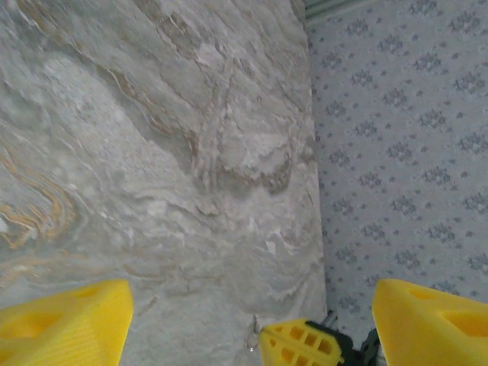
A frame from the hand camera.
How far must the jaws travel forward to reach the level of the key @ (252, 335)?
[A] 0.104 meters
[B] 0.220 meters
[B]
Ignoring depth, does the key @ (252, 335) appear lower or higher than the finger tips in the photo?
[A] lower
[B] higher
[A]
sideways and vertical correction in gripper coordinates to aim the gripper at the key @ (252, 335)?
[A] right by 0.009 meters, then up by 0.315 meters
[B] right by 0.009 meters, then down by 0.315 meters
[B]
